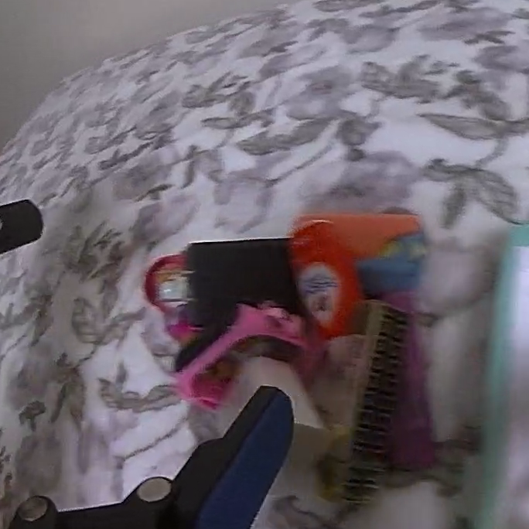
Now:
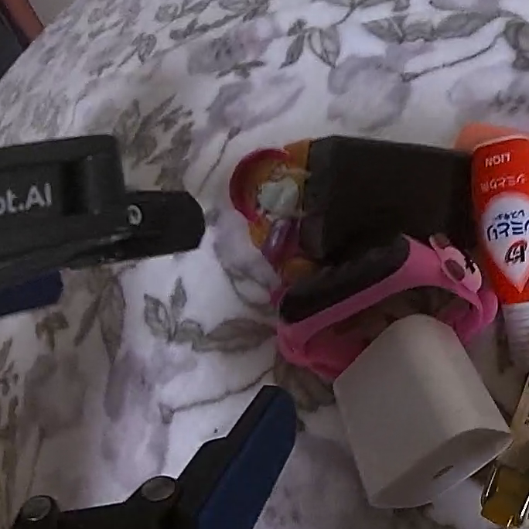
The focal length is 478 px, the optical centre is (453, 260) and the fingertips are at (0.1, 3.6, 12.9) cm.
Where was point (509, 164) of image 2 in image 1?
[311, 242]
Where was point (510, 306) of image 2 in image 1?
[328, 342]
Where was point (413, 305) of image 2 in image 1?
[253, 350]
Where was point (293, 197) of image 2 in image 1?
[184, 289]
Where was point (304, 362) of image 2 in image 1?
[193, 400]
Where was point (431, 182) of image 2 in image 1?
[262, 265]
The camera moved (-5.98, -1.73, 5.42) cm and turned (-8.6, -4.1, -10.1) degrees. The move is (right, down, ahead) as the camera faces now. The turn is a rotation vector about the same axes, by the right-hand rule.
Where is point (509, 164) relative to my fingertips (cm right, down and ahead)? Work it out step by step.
Match in image 1: (311, 242)
Lens distortion: small
Corrected for the turn = (311, 242) rotated by (8.6, 4.1, 10.1) degrees = (357, 149)
Disparity in x = 357 - 509 = -152 px
Pixels from centre = 357 - 453 = -96 px
Depth = (focal length × move right - pixels from centre × move ahead) / disparity = (478 × (-5.98) - (-96) × 5.42) / (-152) = (-2858.44 - (-520.32)) / (-152) = -2338.12 / (-152) = 15.4 cm
Right of the camera = (x - centre x) × depth / focal length = (509 - 453) × 15.4 / 478 = 1.8 cm
Down from the camera = (y - centre y) × depth / focal length = (164 - 260) × 15.4 / 478 = -3.1 cm
Offset = (right, down, depth) - fingertips = (1.8, -3.1, 15.4) - (0.1, 3.6, 12.9) = (1.7, -6.7, 2.5) cm
Would closing now pinch that exact spot? no
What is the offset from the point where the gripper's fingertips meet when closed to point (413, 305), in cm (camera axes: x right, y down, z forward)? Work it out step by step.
Match in image 1: (253, 350)
Lens distortion: too large to triangulate
Estimated depth ≈ 13.7 cm
Right of the camera = (x - centre x) × depth / focal length = (413 - 453) × 13.7 / 478 = -1.1 cm
Down from the camera = (y - centre y) × depth / focal length = (305 - 260) × 13.7 / 478 = 1.3 cm
Offset = (right, down, depth) - fingertips = (-1.1, 1.3, 13.7) - (0.1, 3.6, 12.9) = (-1.2, -2.3, 0.8) cm
Would closing now pinch that exact spot? no
